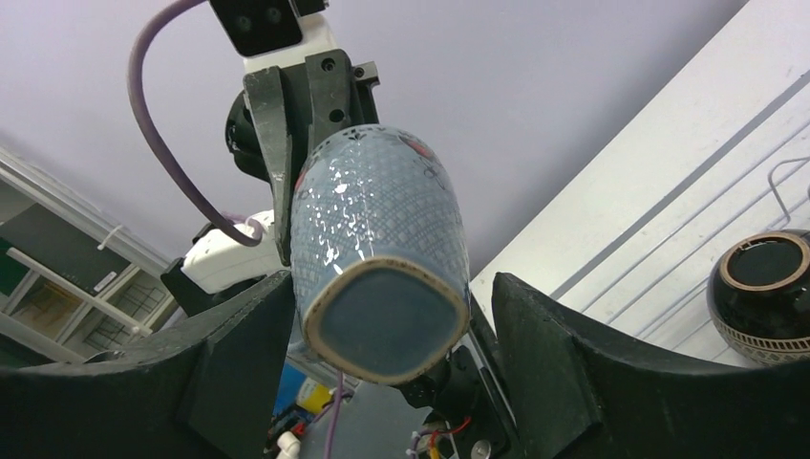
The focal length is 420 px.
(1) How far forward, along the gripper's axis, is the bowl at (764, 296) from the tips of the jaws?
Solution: Estimated 67 millimeters.
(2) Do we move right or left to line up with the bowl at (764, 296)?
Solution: Going by the photo, right.
